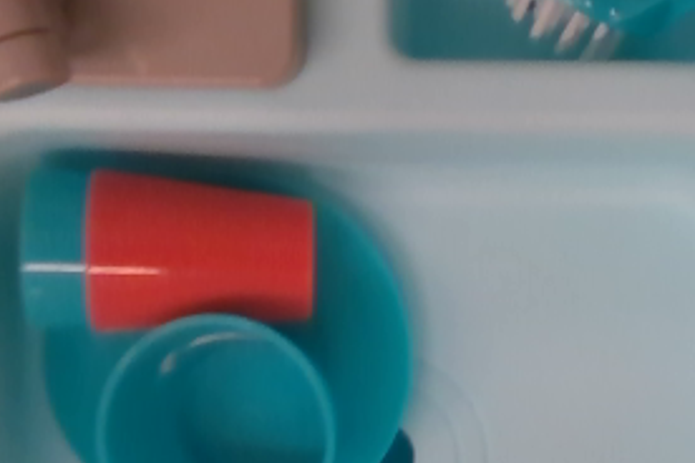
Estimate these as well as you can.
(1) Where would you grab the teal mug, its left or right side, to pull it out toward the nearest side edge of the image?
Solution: left
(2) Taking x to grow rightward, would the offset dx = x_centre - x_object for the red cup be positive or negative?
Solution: positive
